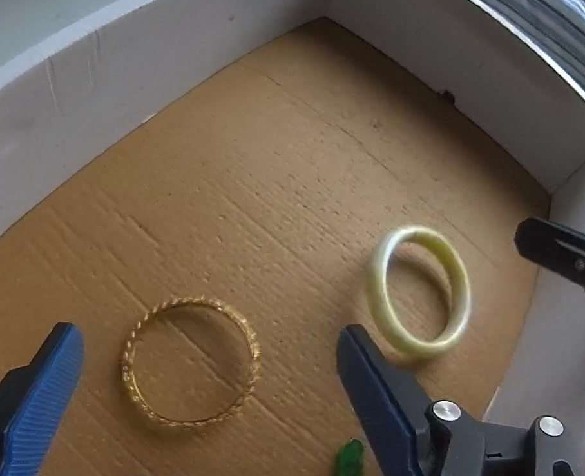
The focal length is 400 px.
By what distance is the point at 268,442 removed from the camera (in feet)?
0.606

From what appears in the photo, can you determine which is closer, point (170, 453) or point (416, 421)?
point (416, 421)

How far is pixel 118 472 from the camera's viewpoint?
0.517 feet

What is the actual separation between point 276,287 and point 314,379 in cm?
5.6

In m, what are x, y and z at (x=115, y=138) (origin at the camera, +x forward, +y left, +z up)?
(0.231, 0.112, 0.065)

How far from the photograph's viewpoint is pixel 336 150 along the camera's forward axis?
279mm

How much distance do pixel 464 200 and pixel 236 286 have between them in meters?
0.193

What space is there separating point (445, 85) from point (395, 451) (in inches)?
13.55

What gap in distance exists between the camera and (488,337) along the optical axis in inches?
9.75

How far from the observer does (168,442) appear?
0.171 metres

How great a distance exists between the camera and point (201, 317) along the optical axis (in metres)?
0.203

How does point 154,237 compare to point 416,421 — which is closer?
point 416,421

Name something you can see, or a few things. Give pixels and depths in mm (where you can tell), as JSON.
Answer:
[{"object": "white-walled box", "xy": [95, 49], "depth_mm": 160}, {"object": "pale jade bangle", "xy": [419, 296]}, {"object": "gold bangle", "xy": [189, 366]}]

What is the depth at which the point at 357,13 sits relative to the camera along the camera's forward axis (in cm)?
33.8

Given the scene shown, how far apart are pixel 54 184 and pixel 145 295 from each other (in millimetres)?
89

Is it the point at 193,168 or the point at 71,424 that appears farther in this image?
the point at 193,168

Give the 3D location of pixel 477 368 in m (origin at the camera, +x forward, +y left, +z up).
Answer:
(0.235, -0.126, -0.085)

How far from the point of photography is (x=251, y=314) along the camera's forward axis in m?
0.212
